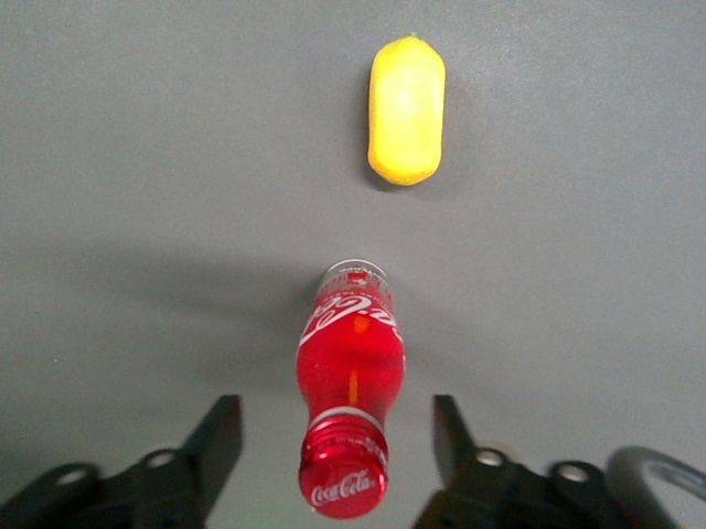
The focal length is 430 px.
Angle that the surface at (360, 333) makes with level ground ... 73 degrees
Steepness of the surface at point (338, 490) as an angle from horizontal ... 1 degree
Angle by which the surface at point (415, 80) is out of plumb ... 84 degrees
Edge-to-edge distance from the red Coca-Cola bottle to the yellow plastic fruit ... 6 cm
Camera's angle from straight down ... 14 degrees
